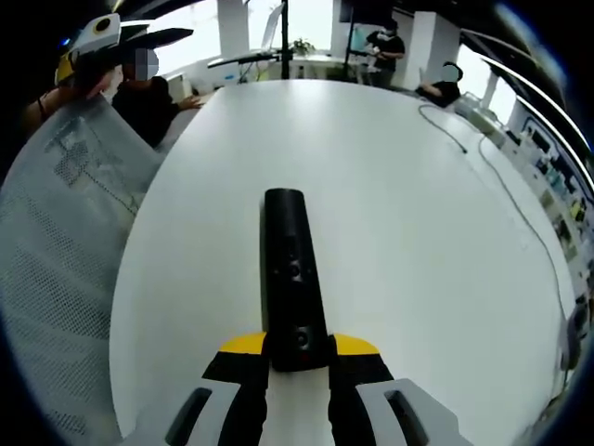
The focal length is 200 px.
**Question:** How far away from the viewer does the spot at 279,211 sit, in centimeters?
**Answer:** The distance from the camera to the spot at 279,211 is 15.5 cm.

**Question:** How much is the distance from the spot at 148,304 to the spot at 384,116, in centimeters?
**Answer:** Taking depth into account, the spot at 148,304 and the spot at 384,116 are 52.1 cm apart.

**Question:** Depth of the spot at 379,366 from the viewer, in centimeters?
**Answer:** The spot at 379,366 sits 6.6 cm from the camera.

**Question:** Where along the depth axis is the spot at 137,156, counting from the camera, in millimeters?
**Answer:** Looking through the camera, the spot at 137,156 is about 196 mm away.

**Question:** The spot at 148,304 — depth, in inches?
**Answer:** The spot at 148,304 is at a depth of 5.0 in.

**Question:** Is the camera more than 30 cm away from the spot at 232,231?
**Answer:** no

